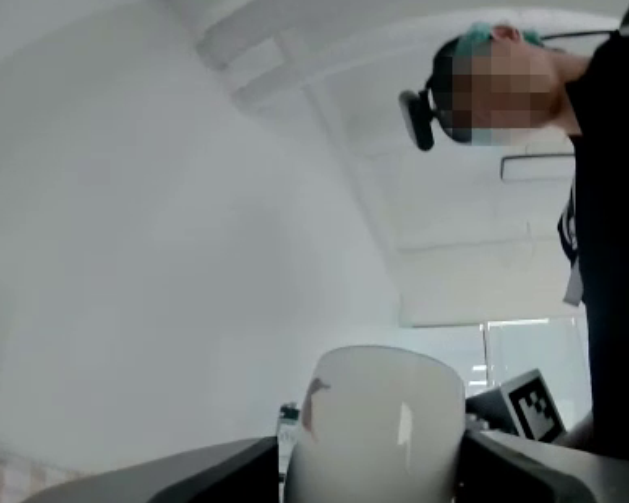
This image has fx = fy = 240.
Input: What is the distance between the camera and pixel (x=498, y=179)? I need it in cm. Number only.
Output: 187.9
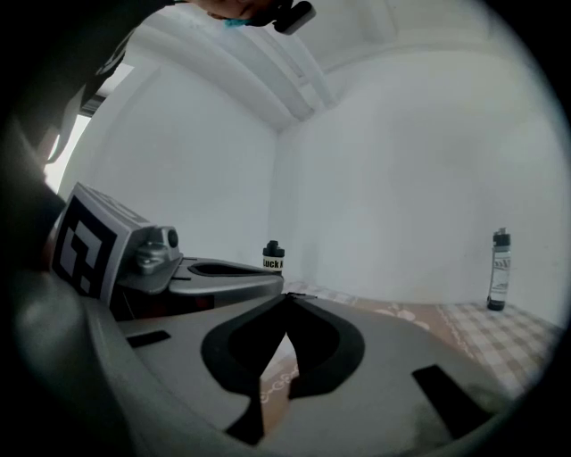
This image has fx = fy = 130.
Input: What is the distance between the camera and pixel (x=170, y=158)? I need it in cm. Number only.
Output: 44.3
